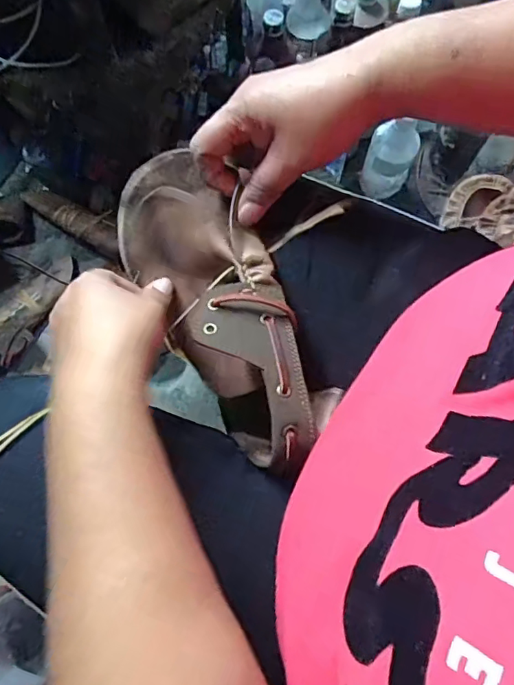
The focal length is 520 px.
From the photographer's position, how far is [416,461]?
198 millimetres

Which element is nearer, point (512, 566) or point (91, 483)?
point (512, 566)

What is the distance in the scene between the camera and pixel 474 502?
6.08 inches

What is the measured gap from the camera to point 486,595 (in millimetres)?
130

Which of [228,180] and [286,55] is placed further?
[286,55]

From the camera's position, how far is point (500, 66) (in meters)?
0.278

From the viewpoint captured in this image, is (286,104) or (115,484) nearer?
(115,484)

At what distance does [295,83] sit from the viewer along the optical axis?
307 mm

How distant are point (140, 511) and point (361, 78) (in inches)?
10.04

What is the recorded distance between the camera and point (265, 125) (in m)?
0.313

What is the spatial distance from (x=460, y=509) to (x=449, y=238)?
0.263m

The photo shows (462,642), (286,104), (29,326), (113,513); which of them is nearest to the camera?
(462,642)

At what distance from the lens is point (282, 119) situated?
0.309m

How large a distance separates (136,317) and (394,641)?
0.208 meters

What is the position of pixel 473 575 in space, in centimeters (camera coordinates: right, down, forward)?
(5.6, 6.1, 13.6)

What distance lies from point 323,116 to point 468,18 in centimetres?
9.0

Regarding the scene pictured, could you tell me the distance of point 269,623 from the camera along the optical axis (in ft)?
0.930

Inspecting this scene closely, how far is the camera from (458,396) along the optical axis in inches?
8.09

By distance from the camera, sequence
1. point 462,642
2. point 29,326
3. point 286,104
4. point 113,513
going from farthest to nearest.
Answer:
point 29,326 > point 286,104 > point 113,513 > point 462,642

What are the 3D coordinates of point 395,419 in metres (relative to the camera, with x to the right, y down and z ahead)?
(0.062, 0.034, 0.233)

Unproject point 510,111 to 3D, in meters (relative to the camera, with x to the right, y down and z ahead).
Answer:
(0.145, -0.132, 0.297)

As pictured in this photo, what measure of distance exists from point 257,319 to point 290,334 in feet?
0.077
